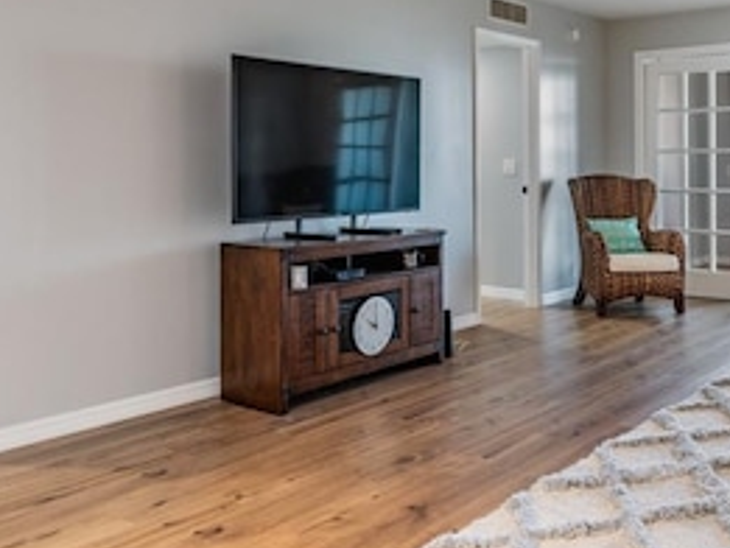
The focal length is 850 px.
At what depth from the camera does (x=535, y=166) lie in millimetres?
6588

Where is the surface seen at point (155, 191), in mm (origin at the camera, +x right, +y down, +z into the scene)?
(-954, -399, 4141)

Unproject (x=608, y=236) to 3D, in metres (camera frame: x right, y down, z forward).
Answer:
(1.91, -0.30, 6.47)

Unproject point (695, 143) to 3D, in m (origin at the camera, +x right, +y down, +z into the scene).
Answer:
(2.86, -1.12, 7.01)

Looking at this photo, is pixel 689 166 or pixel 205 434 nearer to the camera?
pixel 205 434

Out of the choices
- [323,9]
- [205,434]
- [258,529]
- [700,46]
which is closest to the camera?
[258,529]

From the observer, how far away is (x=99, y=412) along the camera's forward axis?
158 inches

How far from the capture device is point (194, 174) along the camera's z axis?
4282 millimetres

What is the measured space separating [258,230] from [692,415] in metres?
2.37

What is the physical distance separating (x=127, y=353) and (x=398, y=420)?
1271mm

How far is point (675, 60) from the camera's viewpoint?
6.98 metres

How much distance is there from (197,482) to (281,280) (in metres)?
1.10

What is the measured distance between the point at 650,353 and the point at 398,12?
2.62 metres

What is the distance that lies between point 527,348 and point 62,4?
3.16m

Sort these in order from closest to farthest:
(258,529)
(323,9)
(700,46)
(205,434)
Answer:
(258,529), (205,434), (323,9), (700,46)

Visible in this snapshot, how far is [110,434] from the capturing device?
3867mm

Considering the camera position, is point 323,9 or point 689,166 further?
point 689,166

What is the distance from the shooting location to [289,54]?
4650mm

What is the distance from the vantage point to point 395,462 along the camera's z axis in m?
3.34

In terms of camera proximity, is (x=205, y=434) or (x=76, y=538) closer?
(x=76, y=538)

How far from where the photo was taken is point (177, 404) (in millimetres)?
4287

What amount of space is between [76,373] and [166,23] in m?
1.63

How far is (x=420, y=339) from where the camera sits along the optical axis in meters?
4.81
